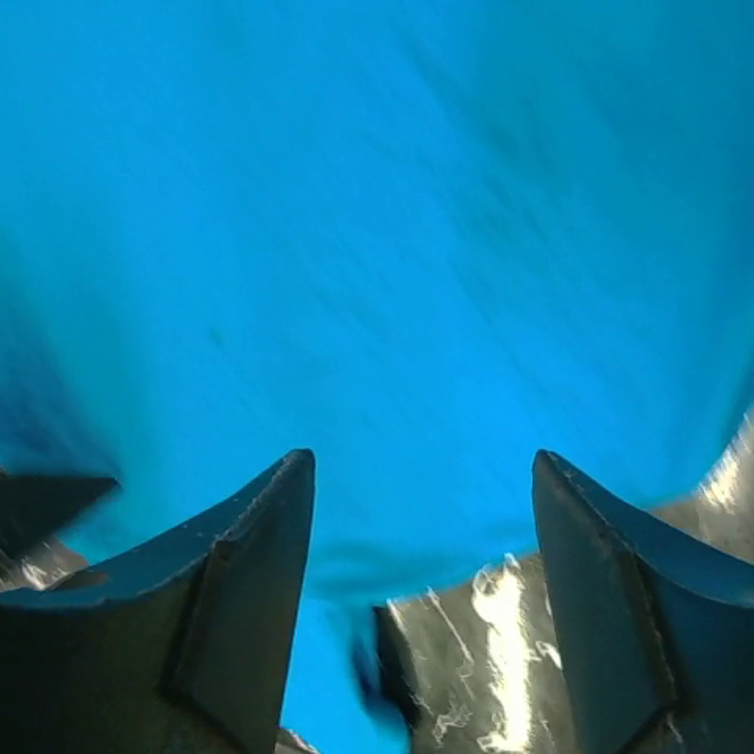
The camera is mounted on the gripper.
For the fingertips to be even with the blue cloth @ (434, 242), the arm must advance 0.122 meters.
